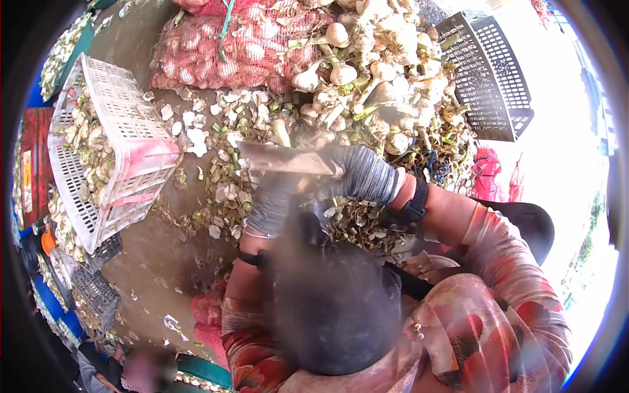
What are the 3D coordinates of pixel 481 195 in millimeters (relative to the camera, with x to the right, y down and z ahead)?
(672, -18, 612)

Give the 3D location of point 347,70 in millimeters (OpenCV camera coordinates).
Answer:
(64, -262, 340)

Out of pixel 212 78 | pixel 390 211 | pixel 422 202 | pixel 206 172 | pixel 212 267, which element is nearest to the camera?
pixel 422 202

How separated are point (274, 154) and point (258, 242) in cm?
14.9

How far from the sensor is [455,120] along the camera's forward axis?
0.480 m

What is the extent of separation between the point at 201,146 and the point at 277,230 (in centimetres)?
36.5

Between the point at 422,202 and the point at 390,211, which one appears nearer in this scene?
the point at 422,202

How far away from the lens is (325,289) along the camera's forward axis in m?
0.172

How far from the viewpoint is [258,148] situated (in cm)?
22.1

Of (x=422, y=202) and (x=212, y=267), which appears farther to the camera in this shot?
(x=212, y=267)

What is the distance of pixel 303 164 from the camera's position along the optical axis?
25.2 cm

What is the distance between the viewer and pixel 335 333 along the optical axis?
0.140 meters

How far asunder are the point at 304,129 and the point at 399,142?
0.253 metres

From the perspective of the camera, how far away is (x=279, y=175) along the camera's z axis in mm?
325

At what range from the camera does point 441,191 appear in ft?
0.863

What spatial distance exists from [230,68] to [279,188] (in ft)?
0.953

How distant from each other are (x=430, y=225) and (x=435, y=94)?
315 mm

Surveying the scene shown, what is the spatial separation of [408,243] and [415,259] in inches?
13.72

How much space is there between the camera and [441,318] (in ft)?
0.496

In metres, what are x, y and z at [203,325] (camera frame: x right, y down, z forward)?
(-0.338, 0.376, 0.447)

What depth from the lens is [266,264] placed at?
308 mm

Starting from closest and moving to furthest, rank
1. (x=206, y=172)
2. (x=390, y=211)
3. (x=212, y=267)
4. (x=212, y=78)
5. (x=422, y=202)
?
(x=422, y=202), (x=390, y=211), (x=212, y=78), (x=206, y=172), (x=212, y=267)
